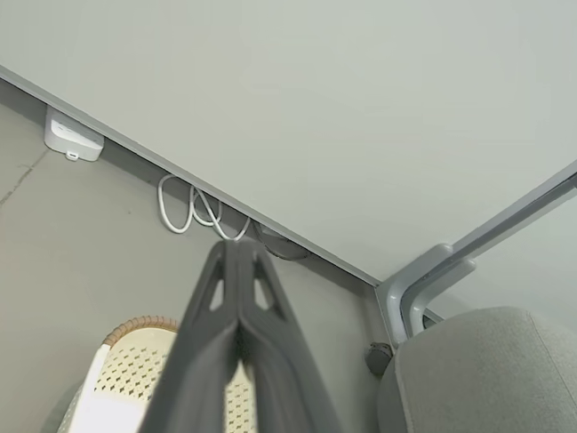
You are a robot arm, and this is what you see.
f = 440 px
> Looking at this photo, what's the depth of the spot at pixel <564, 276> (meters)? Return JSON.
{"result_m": 0.974}
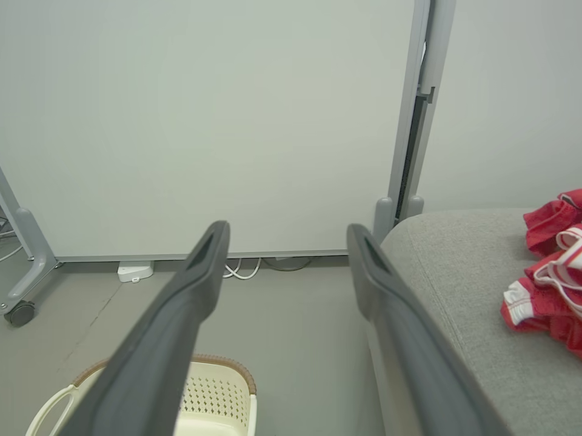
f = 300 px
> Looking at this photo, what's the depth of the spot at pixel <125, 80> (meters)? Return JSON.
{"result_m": 0.597}
